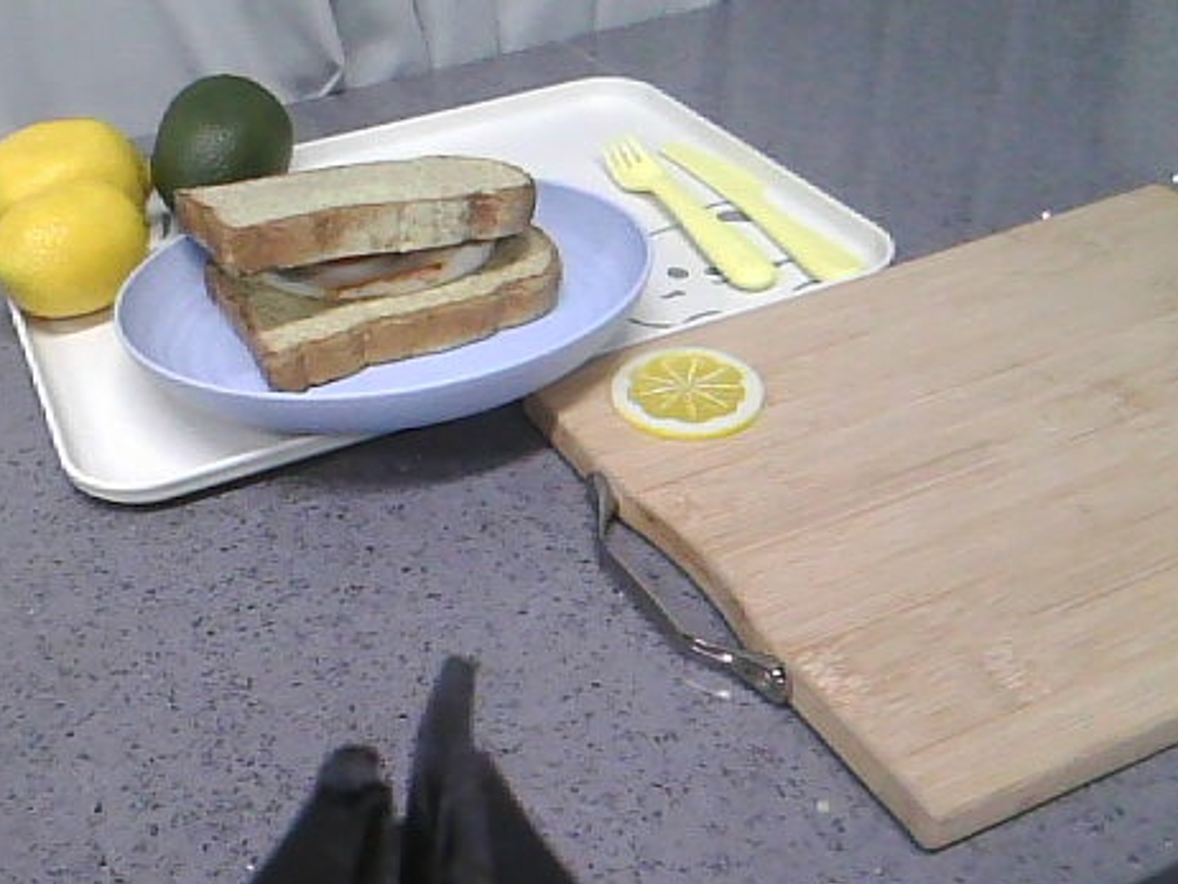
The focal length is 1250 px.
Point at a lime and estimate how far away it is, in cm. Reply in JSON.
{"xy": [225, 128], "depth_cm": 60.3}
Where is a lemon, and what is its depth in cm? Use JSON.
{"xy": [59, 151], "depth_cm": 59.0}
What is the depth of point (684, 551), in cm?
41.6
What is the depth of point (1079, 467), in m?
0.43
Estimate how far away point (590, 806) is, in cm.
35.5
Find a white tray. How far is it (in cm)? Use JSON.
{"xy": [133, 447], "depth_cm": 50.2}
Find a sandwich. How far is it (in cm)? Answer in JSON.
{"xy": [345, 268], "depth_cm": 50.7}
